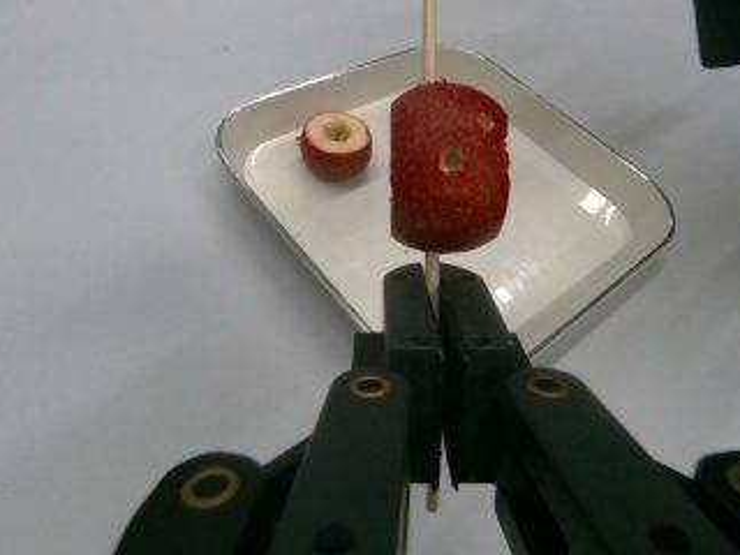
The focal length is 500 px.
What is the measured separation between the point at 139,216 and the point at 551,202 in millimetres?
172

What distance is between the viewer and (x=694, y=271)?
0.214m

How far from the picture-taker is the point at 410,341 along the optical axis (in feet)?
0.262

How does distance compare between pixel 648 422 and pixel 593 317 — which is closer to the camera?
pixel 648 422

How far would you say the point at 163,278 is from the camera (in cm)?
17.7

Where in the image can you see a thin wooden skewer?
[431, 35]

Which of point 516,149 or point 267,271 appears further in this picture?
point 516,149

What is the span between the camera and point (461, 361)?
77mm

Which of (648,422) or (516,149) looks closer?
(648,422)

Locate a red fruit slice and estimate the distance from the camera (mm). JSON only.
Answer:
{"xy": [449, 165], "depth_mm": 83}

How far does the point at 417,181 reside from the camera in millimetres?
85

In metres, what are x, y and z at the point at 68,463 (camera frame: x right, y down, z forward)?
(-0.083, 0.051, 0.139)

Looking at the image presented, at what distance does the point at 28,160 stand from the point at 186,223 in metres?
0.071

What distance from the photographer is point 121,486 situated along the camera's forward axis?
0.449 ft

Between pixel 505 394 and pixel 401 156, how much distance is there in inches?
1.70

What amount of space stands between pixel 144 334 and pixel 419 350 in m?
0.118

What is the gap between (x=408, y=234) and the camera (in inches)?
3.54

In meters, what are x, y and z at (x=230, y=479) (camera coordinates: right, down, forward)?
(-0.016, 0.024, 0.059)

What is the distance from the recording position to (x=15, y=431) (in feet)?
0.464
